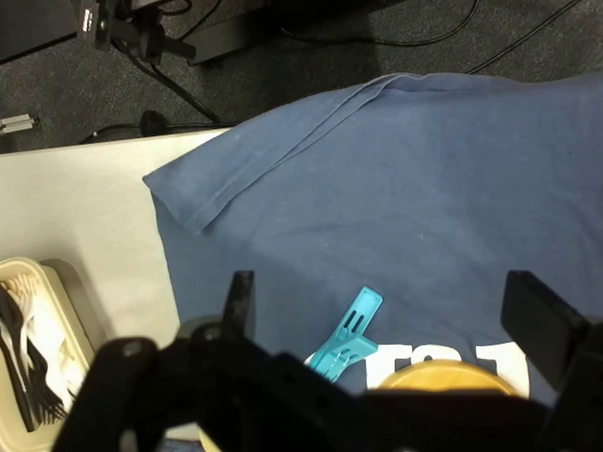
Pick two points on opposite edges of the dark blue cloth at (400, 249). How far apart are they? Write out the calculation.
True size ~ 25.7 cm
Edge pixels: (398, 75), (402, 344)
Size in the image = sqrt((402 - 398)**2 + (344 - 75)**2) = 269 px
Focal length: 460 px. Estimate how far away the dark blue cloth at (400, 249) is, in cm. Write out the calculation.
Depth = focal length * true size / size in the image = 460 * 25.7 / 269 = 43.9 cm
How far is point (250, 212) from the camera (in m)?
0.446
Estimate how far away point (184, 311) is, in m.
0.496
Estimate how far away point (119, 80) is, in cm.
119.7
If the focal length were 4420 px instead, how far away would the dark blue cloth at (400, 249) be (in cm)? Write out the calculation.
Depth = focal length * true size / size in the image = 4420 * 25.7 / 269 = 422.3 cm
